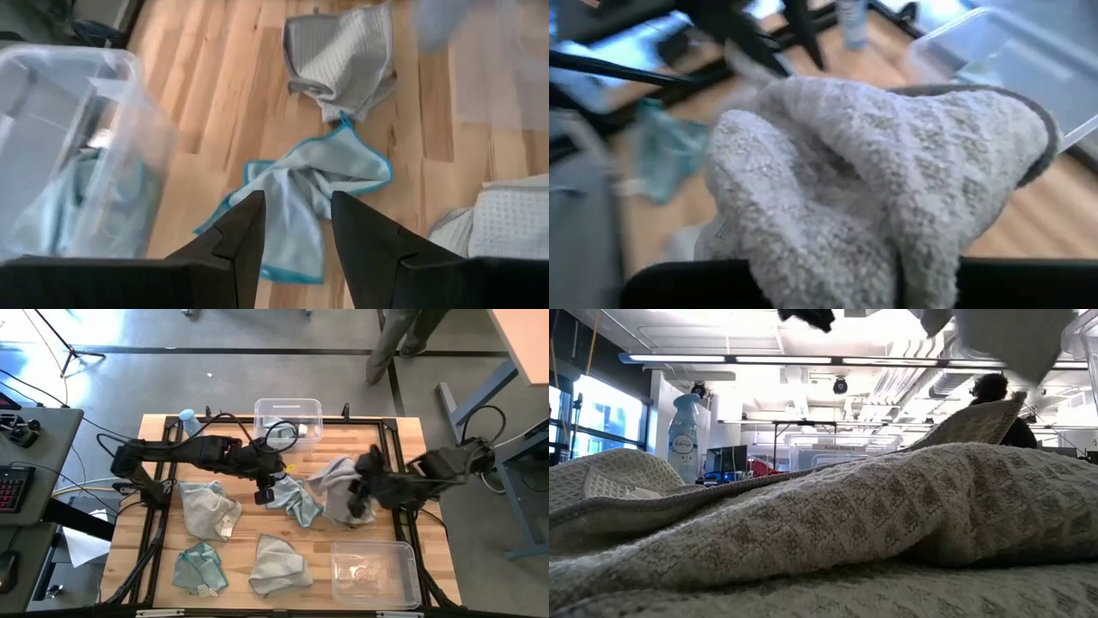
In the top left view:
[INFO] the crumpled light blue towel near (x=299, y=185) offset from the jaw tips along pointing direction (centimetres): 21.5
